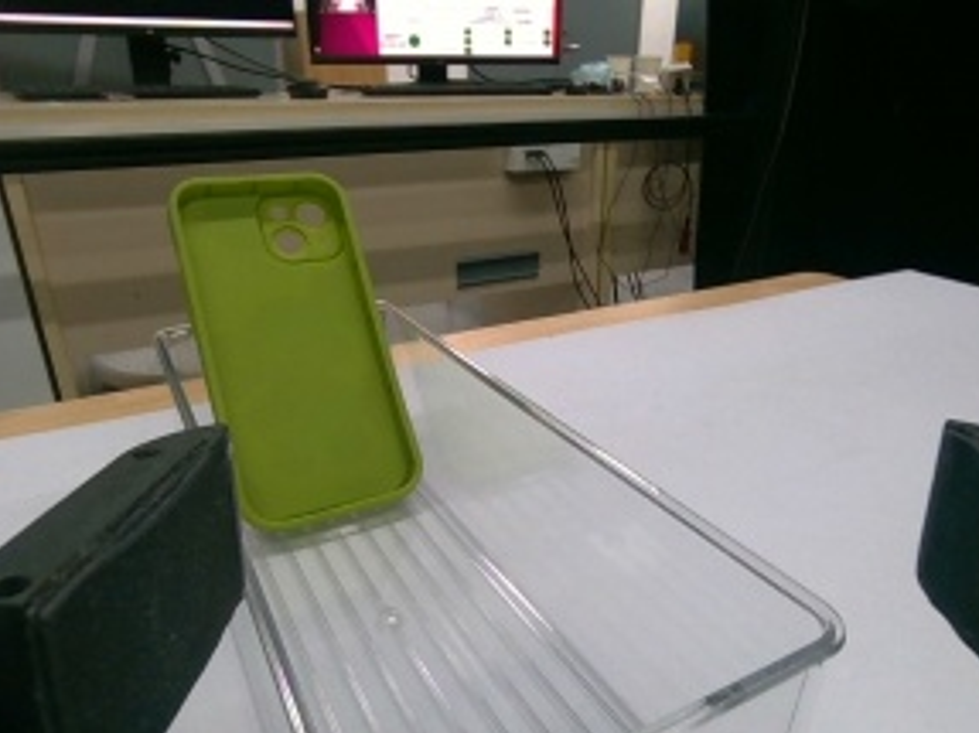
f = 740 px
Measured end to end, the lime-green silicone phone case located at <305, 390> is approximately 151 millimeters.
The real width of the lime-green silicone phone case located at <305, 390> is roughly 74 millimeters.
The estimated distance from the lime-green silicone phone case located at <305, 390> to the tray located at <540, 656> is 149 millimeters.
Between the tray located at <540, 656> and the lime-green silicone phone case located at <305, 390>, the greater distance from the camera belongs to the lime-green silicone phone case.
